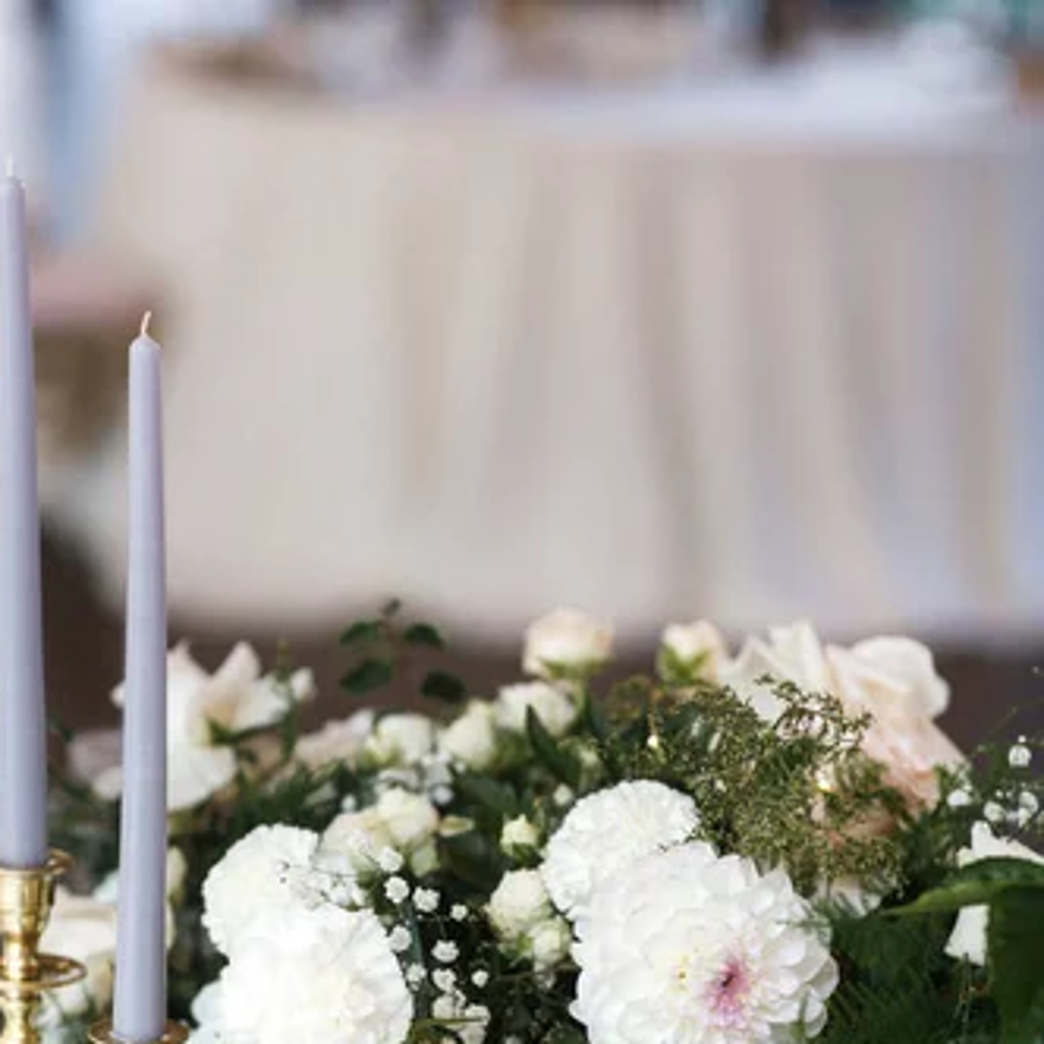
[request] Which is the far one, the tall lavender candle near (146, 718) or the white rose near (860, 690)? Answer in a sentence.
[reply] Seen from the camera, of the tall lavender candle near (146, 718) and the white rose near (860, 690) the further one is the white rose.
[request] How far is the white dahlia bloom near (702, 973) from me, looking through this camera (feet)? Answer in a sentence.
[reply] The white dahlia bloom near (702, 973) lies at roughly 4.9 feet from the camera.
[request] The spot at pixel (740, 1023) is how far from the camera (feet)? Answer in a sentence.
[reply] From where the picture was taken, the spot at pixel (740, 1023) is about 4.9 feet away.
[request] Camera distance of the spot at pixel (20, 526) (feet)? Answer in a sentence.
[reply] Along the camera's viewing axis, the spot at pixel (20, 526) is 5.0 feet out.
[request] Estimate, in the real 3D scene, the distance from the white rose near (860, 690) to the tall lavender candle near (146, 718). (in feet) Answer in a sentence.
[reply] The distance separating the white rose near (860, 690) and the tall lavender candle near (146, 718) is roughly 1.2 feet.
